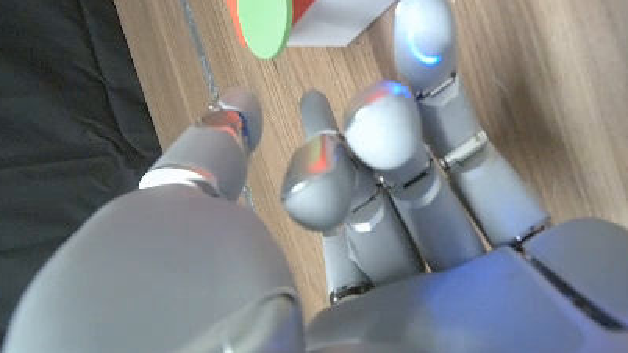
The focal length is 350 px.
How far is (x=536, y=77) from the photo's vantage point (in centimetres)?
15.6

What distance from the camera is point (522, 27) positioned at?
0.515ft

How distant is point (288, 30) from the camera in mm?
168

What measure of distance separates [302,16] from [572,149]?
150mm

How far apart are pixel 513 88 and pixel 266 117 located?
240 mm

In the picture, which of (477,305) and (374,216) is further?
(374,216)

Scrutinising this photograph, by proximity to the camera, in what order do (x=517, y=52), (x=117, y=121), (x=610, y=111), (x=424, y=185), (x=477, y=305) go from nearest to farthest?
1. (x=477, y=305)
2. (x=424, y=185)
3. (x=610, y=111)
4. (x=517, y=52)
5. (x=117, y=121)

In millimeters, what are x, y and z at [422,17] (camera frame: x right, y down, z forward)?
(24, -32, 76)

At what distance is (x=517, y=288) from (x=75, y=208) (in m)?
0.660

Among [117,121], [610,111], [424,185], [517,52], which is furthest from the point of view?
[117,121]

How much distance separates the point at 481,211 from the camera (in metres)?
0.092

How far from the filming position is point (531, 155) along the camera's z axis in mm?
164

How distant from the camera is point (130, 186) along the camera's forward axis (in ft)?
2.063

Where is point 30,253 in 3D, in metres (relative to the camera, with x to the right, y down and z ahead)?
(-0.400, 0.103, 0.550)

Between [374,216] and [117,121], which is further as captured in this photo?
[117,121]

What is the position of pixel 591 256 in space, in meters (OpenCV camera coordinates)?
(0.056, 0.015, 0.064)

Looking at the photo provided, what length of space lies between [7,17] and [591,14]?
2.444 feet

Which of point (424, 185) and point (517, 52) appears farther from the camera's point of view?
point (517, 52)

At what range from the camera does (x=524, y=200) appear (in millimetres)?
88

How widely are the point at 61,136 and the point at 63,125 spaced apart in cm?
1.6

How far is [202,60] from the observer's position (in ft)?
1.452

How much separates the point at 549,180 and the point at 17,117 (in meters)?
0.689

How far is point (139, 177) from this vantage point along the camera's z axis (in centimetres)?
63.8
